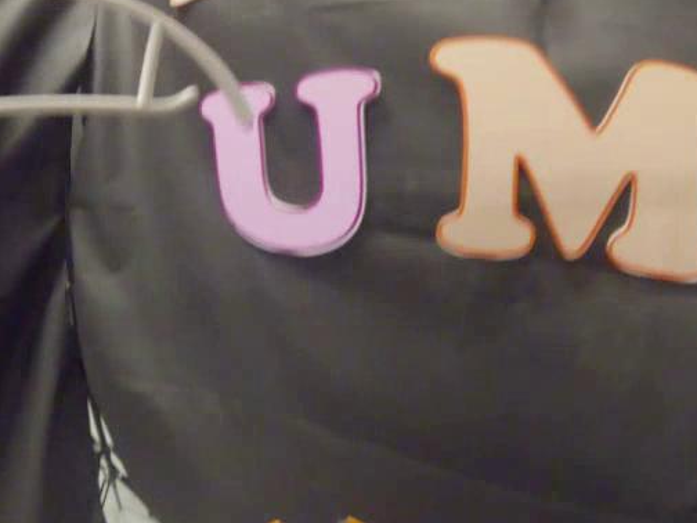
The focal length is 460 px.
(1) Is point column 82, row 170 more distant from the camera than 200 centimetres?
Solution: no
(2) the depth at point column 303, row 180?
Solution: ~59.4 centimetres
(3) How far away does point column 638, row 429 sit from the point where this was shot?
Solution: ~43.1 centimetres
